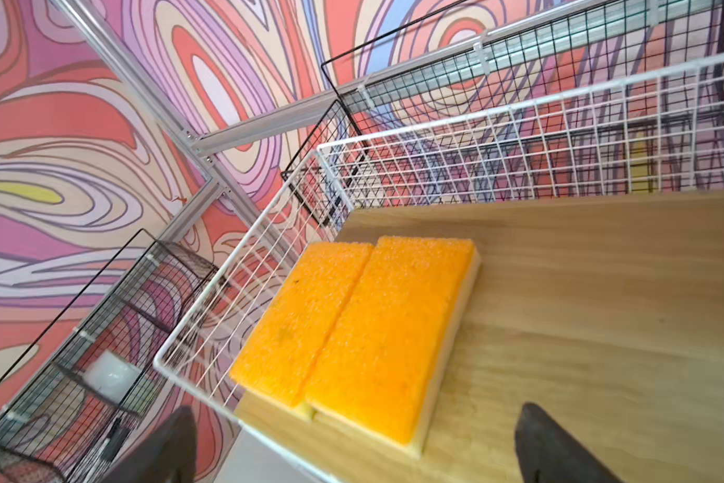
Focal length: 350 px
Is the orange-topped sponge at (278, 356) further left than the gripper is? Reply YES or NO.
YES.

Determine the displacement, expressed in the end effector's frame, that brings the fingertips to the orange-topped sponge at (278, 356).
5.1 centimeters to the left, then 8.7 centimeters down, then 10.6 centimeters forward.

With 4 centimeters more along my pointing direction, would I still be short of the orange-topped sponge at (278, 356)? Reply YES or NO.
YES.

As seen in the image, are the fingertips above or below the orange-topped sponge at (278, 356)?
Below.

